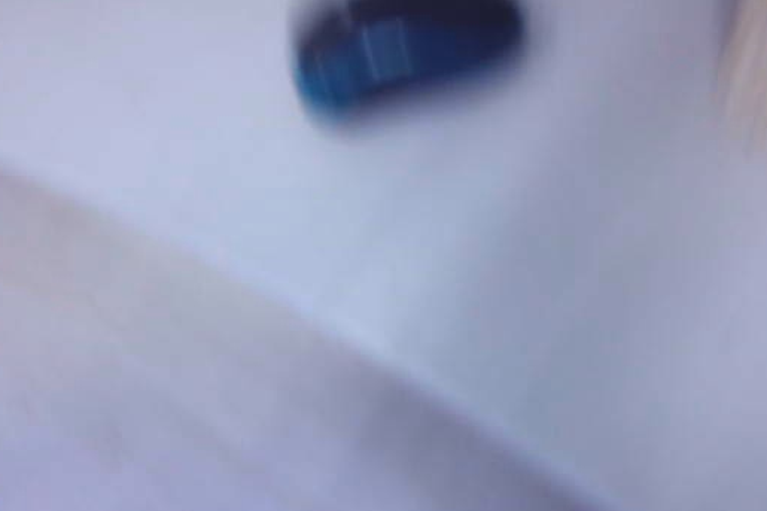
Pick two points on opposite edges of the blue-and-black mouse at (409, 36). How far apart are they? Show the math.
Real span: about 9.0 cm
Opposite edges: (294, 72), (517, 3)
Span in the image = sqrt((517 - 294)^2 + (72 - 3)^2) = 233 px
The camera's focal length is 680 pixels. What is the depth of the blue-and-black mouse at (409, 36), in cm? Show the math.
Depth = focal length * real span / span in the image = 680 * 9.0 / 233 = 26.3 cm
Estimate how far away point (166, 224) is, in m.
0.289
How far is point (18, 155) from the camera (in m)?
0.337
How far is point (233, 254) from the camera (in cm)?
27.1
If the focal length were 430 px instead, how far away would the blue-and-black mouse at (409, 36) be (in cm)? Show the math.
Depth = focal length * real span / span in the image = 430 * 9.0 / 233 = 16.6 cm
